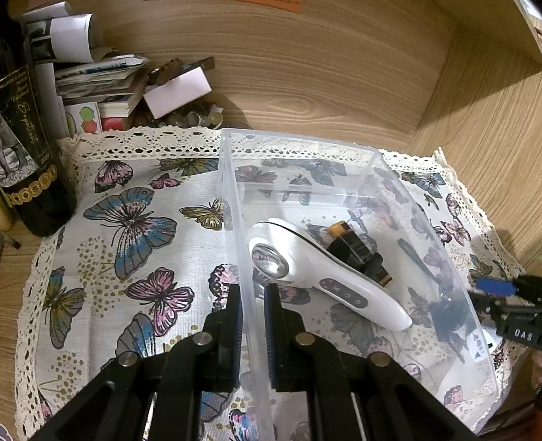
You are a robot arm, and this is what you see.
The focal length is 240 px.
### depth of pixel x=248, y=66
(in inches) Say it as you would aloud.
twelve inches

### How far away from the viewer does the butterfly cloth at pixel x=128, y=227 sit in inches? Say it as you would aloud.
seven inches

### If you measured straight from pixel x=426, y=242 to the butterfly cloth at pixel x=128, y=227 with a ruler, what would you get in inches? Say it as you would aloud.
ten inches

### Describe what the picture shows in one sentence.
A clear plastic bin holding a white handled object and a small dark item sits on a lace-edged butterfly cloth, with a dark bottle, a stack of papers and wood panelling around it and a black gripper in the foreground.

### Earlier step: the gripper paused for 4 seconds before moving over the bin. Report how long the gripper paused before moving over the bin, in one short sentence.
The gripper paused for 4 seconds.

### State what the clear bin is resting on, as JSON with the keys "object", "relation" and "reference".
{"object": "clear bin", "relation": "on", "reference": "butterfly cloth"}

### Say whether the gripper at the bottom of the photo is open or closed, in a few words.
Open, slightly apart

